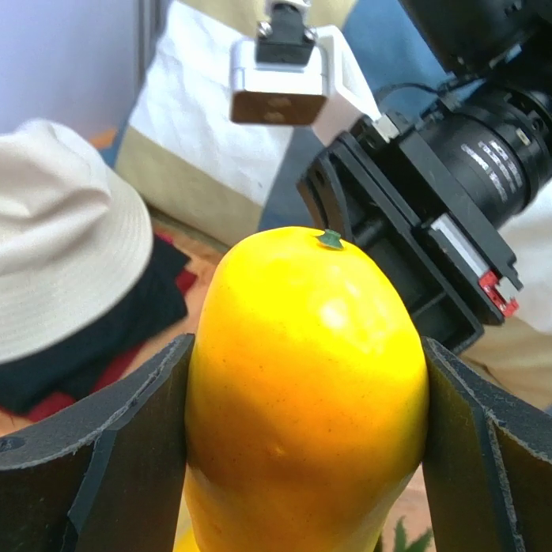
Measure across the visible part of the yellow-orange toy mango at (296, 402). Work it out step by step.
Physical size ≈ 5.8 cm
Opposite edges: (187, 393), (427, 413)
Apparent size = √((427 - 187)² + (413 - 393)²) = 241 px
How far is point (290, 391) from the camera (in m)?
0.11
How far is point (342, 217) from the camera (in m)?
0.21
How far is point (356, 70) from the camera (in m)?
0.21
